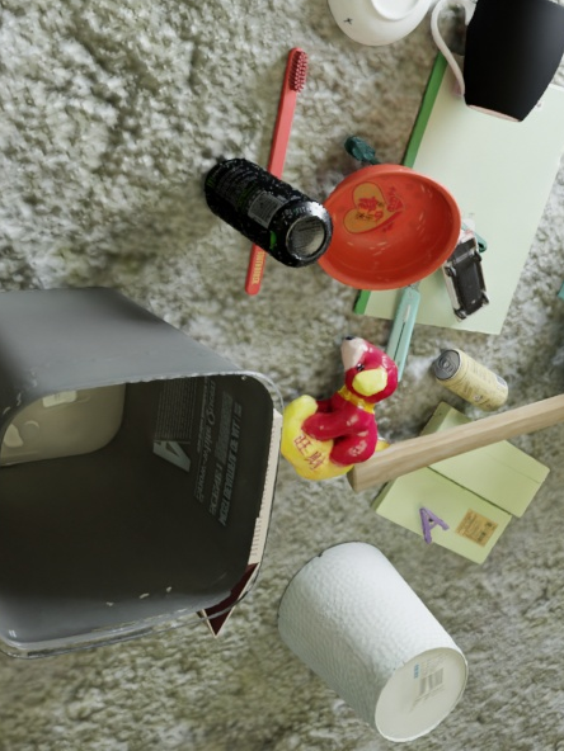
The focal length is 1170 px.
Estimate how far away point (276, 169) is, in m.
0.96
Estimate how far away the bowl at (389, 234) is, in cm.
100.6
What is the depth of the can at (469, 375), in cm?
116.1
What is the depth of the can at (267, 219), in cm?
89.8
